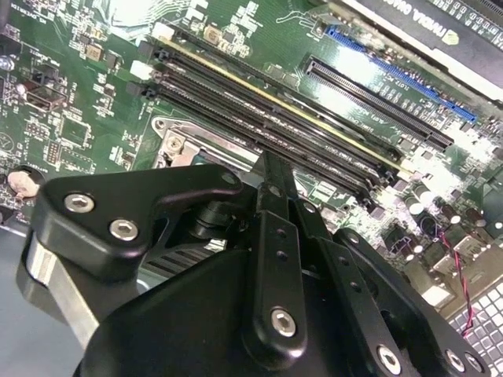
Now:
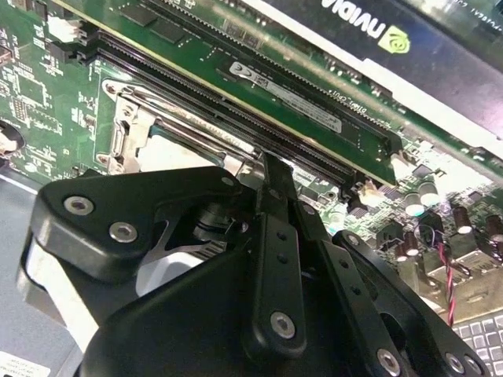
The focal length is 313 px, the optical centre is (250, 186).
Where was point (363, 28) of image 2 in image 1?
[434, 31]
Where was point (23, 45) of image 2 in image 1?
[80, 91]
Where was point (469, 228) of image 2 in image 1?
[459, 218]
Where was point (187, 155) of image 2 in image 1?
hidden
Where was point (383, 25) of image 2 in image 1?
[445, 29]
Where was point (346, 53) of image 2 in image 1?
[423, 44]
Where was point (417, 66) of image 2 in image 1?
[462, 51]
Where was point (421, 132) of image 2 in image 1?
[414, 143]
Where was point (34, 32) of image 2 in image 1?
[97, 79]
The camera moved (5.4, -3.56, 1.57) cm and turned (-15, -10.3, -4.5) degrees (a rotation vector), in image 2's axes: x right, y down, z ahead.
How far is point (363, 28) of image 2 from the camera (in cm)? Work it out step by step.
Same point in image 1: (434, 31)
Lens distortion: small
Without the rotation = (434, 31) rotated by (15, 10.3, 4.5) degrees = (593, -104)
Parallax in x = 593 - 363 = 230 px
Pixels from centre = 593 - 250 = 343 px
Depth = (focal length · move right - pixels from centre · move ahead) / parallax = (313 · 5.4 - 343 · 1.57) / 230 = (1690.2 - 538.51) / 230 = 1151.69 / 230 = 5.0 cm
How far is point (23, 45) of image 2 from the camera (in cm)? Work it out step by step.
Same point in image 1: (80, 91)
Lens distortion: small
Without the rotation = (80, 91) rotated by (15, 10.3, 4.5) degrees = (143, -9)
Parallax in x = 143 - 23 = 120 px
Pixels from centre = 143 - 250 = -107 px
Depth = (focal length · move right - pixels from centre · move ahead) / parallax = (313 · 5.4 - (-107) · 1.57) / 120 = (1690.2 - (-167.99)) / 120 = 1858.19 / 120 = 15.5 cm
